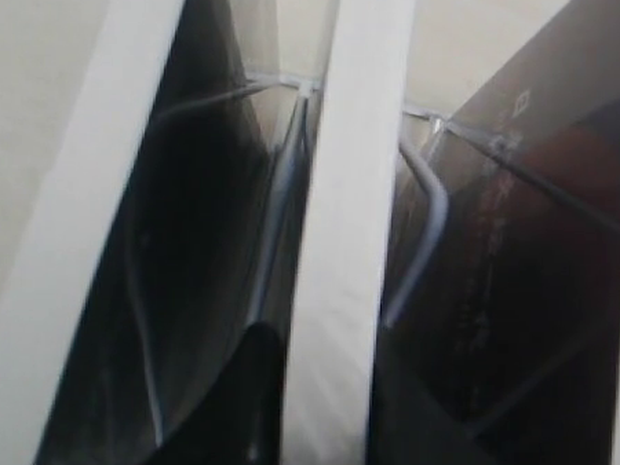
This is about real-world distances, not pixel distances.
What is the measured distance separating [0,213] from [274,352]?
22.7 cm

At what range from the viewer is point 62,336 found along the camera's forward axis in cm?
8.3

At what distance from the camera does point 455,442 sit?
0.084m

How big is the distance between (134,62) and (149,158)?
0.014 meters

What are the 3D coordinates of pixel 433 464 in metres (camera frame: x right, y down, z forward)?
(0.014, 0.026, 0.078)

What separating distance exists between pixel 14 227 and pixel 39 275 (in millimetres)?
228

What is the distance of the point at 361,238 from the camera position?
0.298 ft

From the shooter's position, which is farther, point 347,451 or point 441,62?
point 441,62

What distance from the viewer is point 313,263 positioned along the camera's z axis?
3.53 inches

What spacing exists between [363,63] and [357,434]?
0.050m

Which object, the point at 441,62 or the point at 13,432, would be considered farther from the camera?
the point at 441,62

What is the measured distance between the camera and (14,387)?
8.2cm

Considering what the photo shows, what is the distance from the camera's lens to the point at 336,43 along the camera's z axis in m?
0.096

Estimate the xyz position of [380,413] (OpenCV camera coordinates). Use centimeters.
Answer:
(0.9, 2.4, 9.0)

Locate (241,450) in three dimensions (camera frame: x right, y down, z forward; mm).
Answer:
(-8, 25, 80)

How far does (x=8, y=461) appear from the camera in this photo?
80 mm

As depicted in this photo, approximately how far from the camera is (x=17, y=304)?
8.3 cm

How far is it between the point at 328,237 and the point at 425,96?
24.9 centimetres

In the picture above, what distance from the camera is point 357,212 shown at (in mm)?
91

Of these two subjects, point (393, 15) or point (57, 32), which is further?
point (57, 32)
